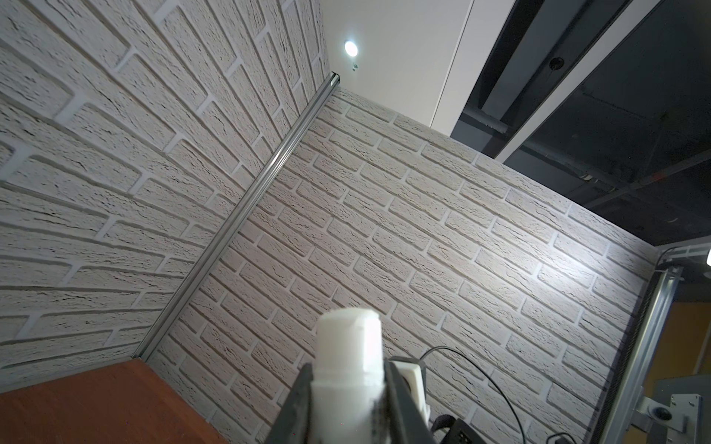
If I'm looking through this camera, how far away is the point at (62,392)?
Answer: 0.455 metres.
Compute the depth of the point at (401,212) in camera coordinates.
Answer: Roughly 0.703 metres.
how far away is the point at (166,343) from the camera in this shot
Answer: 0.693 metres, roughly.
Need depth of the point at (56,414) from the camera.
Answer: 0.418 metres or so.
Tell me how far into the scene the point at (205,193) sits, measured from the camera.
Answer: It's about 0.613 metres away.
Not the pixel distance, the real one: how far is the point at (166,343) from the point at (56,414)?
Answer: About 0.275 metres, straight-line.
